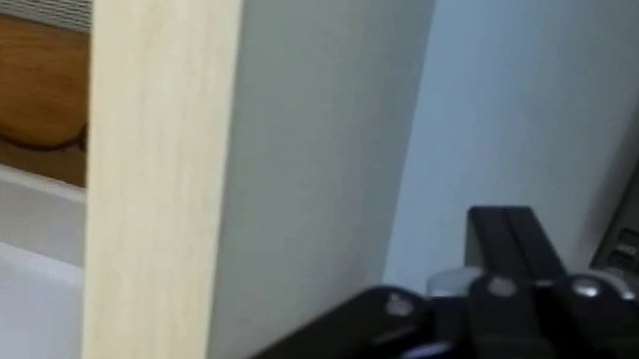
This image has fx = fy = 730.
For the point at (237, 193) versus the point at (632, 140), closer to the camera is the point at (237, 193).
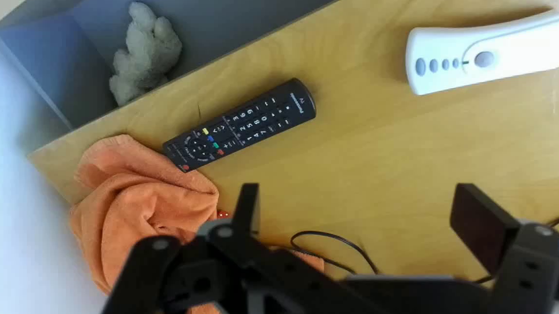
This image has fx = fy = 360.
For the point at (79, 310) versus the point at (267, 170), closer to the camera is the point at (267, 170).
